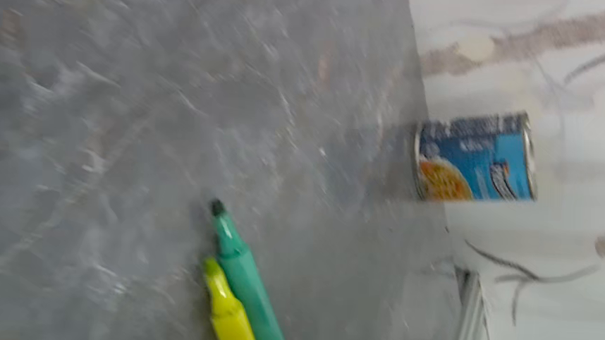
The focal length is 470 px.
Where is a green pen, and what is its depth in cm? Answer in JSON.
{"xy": [236, 257], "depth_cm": 22.0}
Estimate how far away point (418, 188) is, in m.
0.504
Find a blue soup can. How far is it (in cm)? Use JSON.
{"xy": [471, 154], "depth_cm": 46.7}
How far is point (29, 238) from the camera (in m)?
0.151
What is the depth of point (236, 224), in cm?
24.1
